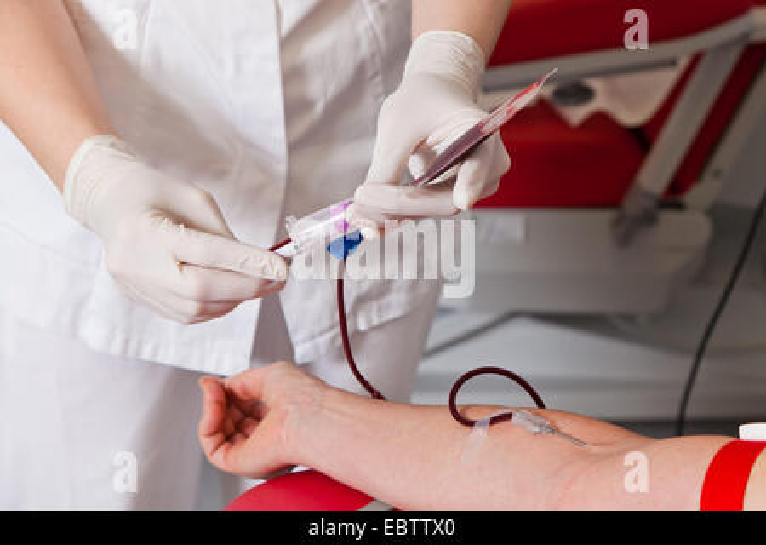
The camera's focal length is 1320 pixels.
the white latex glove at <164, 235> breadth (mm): 91
